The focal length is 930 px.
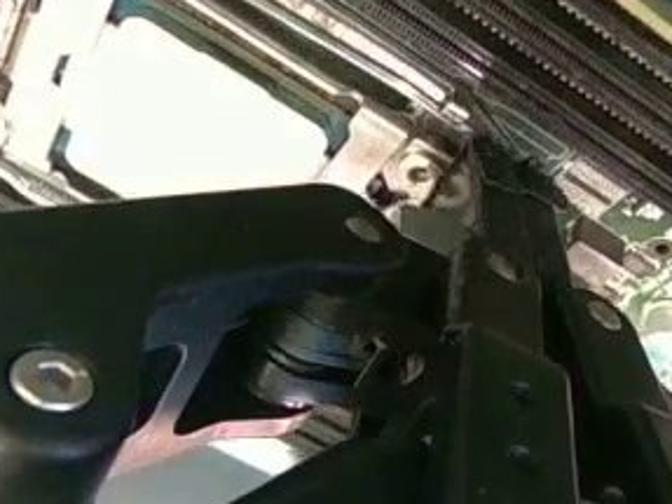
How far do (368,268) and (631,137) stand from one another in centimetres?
5.7

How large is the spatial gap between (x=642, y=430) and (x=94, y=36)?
0.107 metres

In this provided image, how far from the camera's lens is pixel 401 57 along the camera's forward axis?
0.146 metres

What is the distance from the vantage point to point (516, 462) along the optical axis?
0.262ft

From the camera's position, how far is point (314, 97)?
154mm

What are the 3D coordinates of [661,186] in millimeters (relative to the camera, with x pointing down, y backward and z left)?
(-11, -146, -53)

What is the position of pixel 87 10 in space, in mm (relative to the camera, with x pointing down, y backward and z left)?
(-38, -151, 39)

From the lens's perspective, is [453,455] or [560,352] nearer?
[453,455]

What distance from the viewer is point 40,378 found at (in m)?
0.073

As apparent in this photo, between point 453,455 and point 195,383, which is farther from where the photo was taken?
point 195,383

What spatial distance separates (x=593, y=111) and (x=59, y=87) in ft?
0.300

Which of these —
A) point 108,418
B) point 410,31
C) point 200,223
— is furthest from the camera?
point 410,31

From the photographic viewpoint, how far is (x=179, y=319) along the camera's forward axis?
0.091 m

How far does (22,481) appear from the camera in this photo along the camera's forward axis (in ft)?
0.227

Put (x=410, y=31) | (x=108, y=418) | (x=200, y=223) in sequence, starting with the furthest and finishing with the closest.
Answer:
(x=410, y=31), (x=200, y=223), (x=108, y=418)

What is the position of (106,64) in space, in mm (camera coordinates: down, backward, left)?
(-31, -158, 38)

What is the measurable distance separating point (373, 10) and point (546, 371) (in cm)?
6.9

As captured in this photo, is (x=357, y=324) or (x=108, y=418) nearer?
(x=108, y=418)

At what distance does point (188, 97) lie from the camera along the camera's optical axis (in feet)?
0.516

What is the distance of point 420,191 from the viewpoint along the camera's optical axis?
0.518 feet

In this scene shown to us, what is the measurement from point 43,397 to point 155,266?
0.021 metres

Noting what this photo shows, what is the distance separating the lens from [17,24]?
0.526ft
